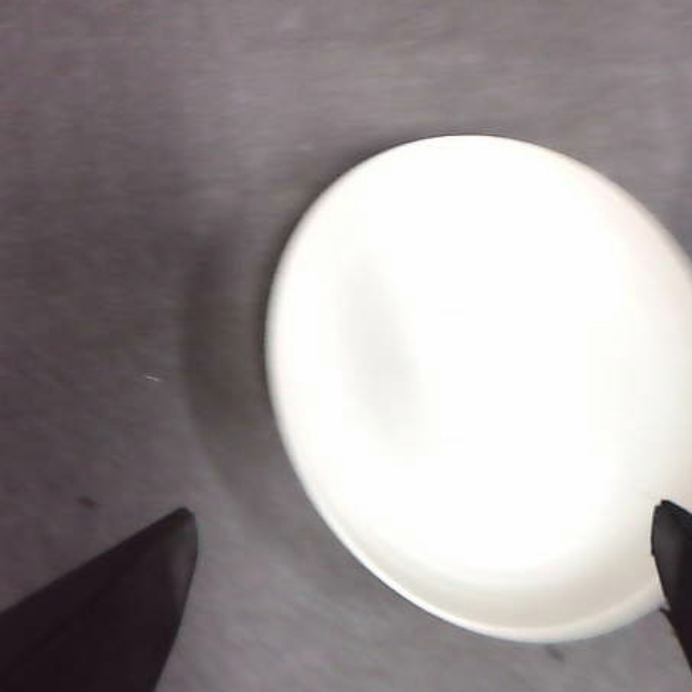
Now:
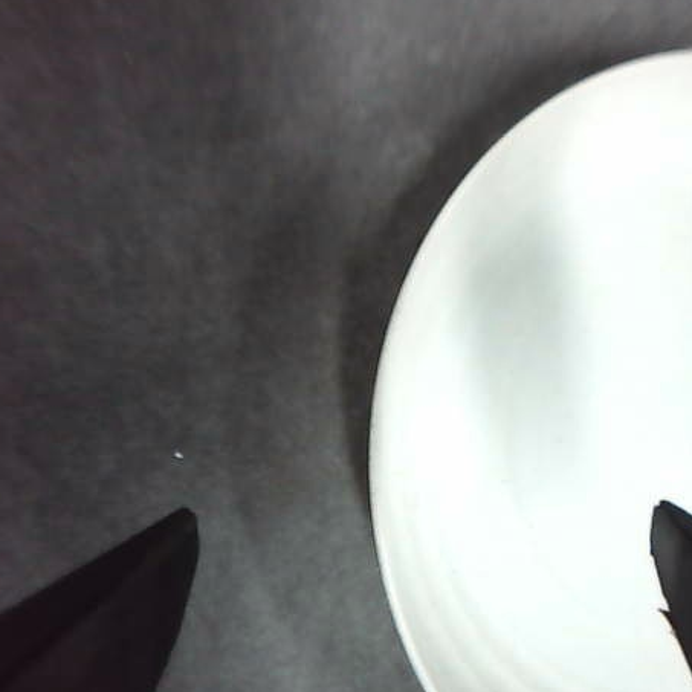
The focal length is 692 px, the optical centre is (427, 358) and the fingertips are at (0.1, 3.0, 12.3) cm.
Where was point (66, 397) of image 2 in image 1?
[79, 339]
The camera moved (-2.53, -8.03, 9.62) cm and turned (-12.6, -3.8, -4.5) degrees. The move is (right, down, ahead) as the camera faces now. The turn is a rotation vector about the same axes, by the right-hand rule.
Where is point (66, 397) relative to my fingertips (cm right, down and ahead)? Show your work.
In image 1: (79, 339)
Lens distortion: small
With the camera's turn undone = (79, 339) rotated by (12.6, 3.8, 4.5) degrees = (133, 160)
Shift in y = 160 − 397 = -237 px
Pixels from centre = 160 − 358 = -198 px
Depth = (focal length × move down − pixels from centre × move ahead) / shift = (692 × (-8.03) − (-198) × 9.62) / (-237) = (-5556.76 − (-1904.76)) / (-237) = -3652 / (-237) = 15.4 cm
Right of the camera = (x − centre x) × depth / focal length = (66 − 427) × 15.4 / 692 = -8.0 cm
Down from the camera = (y − centre y) × depth / focal length = (397 − 358) × 15.4 / 692 = 0.9 cm
Offset = (right, down, depth) − fingertips = (-8.0, 0.9, 15.4) − (0.1, 3.0, 12.3) = (-8.1, -2.1, 3.1) cm
Is that point where the fingertips would close? no
